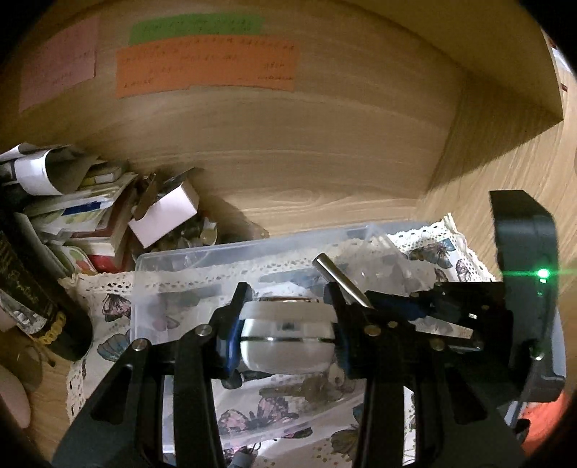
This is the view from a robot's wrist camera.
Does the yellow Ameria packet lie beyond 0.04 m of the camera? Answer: Yellow Ameria packet not found
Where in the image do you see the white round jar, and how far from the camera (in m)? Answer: (x=286, y=342), 0.079 m
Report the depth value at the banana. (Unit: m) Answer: No banana in view
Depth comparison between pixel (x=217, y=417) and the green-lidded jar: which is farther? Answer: Green-lidded jar not found
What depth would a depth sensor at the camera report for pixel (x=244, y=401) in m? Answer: 0.149
